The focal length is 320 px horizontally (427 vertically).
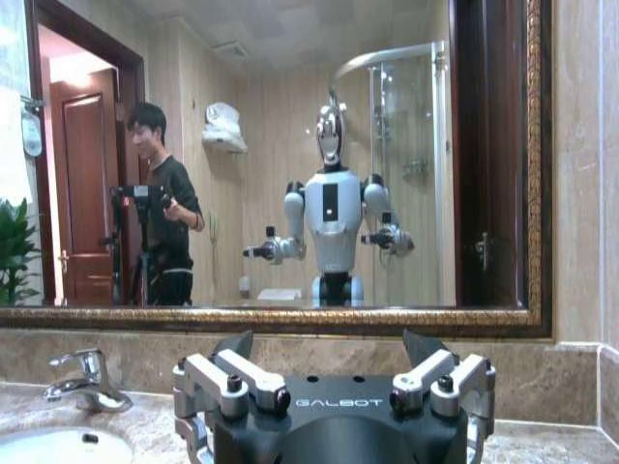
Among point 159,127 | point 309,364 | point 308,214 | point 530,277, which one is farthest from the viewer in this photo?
point 159,127

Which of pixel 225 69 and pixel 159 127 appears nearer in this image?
pixel 159 127

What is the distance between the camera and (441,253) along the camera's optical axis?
2550 millimetres

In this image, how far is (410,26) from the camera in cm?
278.9

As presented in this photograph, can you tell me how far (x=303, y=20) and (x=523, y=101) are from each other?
8.082 ft

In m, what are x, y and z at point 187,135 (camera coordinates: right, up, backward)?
(-1.024, 0.634, -2.575)

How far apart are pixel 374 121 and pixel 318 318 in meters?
2.431

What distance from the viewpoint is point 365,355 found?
2.343 ft

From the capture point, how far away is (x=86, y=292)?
2427 millimetres

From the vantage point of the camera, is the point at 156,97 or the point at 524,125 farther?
the point at 156,97

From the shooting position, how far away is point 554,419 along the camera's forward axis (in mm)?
632

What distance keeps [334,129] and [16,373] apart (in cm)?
134.9

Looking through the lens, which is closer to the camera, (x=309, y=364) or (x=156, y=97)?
(x=309, y=364)

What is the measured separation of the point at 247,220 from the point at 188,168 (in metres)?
1.076

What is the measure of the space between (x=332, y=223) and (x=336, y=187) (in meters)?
0.137

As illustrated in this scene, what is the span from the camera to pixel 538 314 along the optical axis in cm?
62.4

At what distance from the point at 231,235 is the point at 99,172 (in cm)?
122.4

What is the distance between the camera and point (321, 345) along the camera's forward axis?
73.6 centimetres

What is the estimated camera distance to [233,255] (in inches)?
130.11

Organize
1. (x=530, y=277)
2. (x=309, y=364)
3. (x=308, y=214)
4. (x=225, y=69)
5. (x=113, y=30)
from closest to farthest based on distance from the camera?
(x=530, y=277) < (x=309, y=364) < (x=308, y=214) < (x=113, y=30) < (x=225, y=69)

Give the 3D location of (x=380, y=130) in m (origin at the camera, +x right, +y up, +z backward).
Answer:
(0.614, 0.728, -2.828)

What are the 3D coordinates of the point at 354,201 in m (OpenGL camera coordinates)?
(0.210, 0.139, -1.567)

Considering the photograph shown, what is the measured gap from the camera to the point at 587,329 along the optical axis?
0.621 meters
